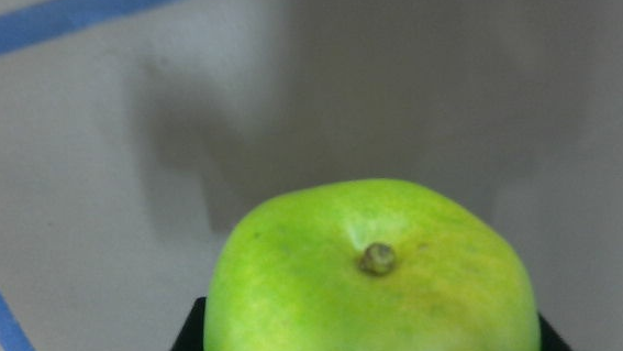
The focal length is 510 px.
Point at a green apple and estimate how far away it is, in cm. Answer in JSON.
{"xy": [369, 285], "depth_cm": 12.1}
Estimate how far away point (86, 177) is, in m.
0.16
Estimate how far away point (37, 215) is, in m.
0.16
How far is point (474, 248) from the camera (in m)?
0.14
